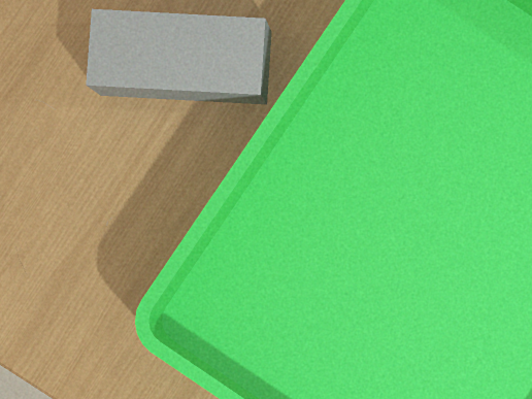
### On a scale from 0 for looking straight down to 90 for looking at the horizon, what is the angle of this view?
~7°

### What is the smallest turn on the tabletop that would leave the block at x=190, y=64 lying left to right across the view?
~4°

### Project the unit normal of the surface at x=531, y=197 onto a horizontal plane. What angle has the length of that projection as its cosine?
~90°

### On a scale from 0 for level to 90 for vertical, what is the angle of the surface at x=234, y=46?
~0°

